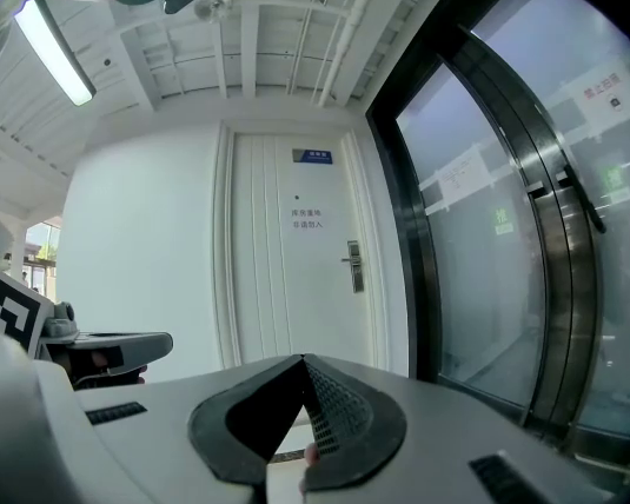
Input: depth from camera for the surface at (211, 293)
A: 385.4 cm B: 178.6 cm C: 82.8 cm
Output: C
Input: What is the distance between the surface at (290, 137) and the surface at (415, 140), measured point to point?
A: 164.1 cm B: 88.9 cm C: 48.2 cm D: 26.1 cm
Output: B
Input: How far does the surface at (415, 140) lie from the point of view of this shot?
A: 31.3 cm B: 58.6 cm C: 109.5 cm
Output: C
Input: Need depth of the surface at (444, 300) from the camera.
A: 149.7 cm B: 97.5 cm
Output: B
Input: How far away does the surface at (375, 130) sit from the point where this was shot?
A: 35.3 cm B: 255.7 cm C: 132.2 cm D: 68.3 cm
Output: C
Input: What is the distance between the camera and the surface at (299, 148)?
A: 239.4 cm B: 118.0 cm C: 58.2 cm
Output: B
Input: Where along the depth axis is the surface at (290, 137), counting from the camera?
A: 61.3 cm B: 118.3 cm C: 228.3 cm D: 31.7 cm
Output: B
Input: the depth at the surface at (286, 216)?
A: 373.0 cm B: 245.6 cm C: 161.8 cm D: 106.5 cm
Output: D
